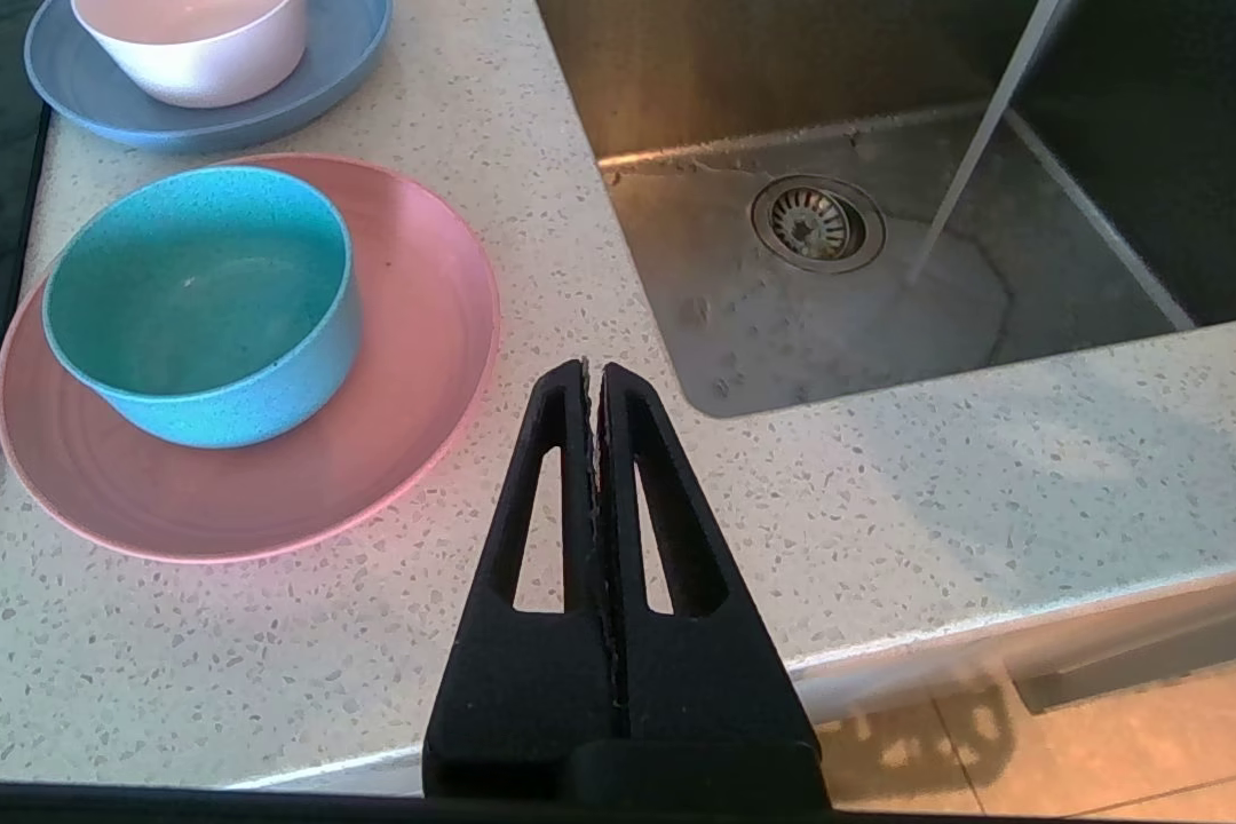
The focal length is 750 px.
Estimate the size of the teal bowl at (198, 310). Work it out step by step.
Real span ≈ 11.6 cm
Endpoints: (46, 334), (355, 286)
Span in the image = √((355 - 46)² + (334 - 286)²) = 313 px
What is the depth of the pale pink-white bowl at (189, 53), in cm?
37.1
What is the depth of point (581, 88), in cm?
63.2
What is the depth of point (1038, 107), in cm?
71.1
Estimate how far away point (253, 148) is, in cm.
39.1
